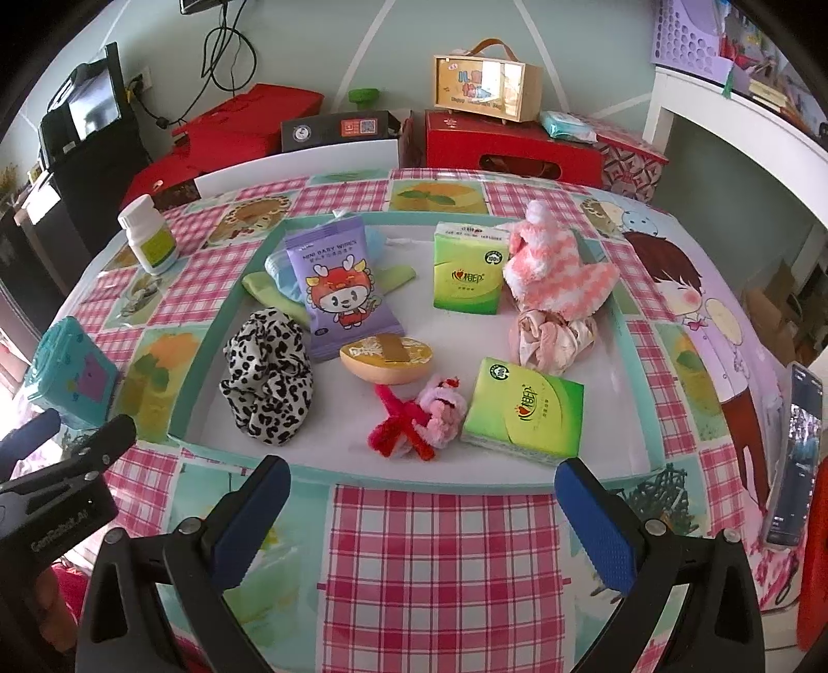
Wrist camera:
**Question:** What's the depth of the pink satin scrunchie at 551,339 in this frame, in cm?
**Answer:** 18.3

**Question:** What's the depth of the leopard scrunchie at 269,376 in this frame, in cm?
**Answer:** 16.8

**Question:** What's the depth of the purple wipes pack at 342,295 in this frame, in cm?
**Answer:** 20.1

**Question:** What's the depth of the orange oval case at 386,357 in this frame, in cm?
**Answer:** 16.8

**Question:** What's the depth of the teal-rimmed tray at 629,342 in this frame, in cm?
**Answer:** 18.1

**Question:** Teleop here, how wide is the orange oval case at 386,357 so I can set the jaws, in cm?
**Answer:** 5.1

